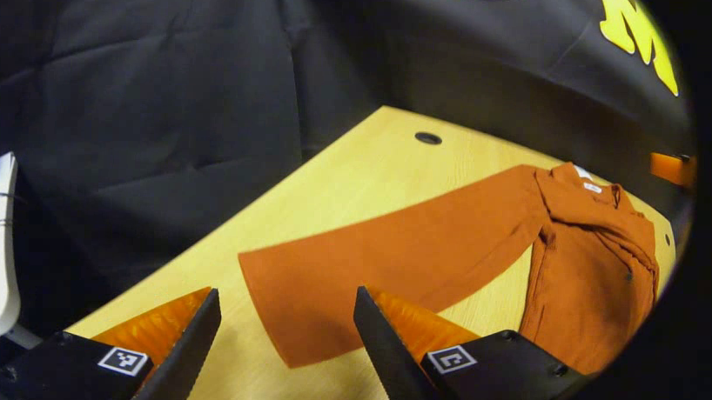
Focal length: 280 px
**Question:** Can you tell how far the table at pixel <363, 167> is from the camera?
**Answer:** 409mm

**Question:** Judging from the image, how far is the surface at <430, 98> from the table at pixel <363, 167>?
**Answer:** 313mm

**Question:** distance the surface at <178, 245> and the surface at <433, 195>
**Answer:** 622mm

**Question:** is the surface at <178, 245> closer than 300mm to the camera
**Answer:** no

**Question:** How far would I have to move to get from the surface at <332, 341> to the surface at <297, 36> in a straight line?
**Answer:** 657mm

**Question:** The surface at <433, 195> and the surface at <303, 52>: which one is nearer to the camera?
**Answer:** the surface at <433, 195>

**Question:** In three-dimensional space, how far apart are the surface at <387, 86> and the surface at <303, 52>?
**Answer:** 220mm

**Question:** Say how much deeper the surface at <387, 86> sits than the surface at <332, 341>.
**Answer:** 414mm

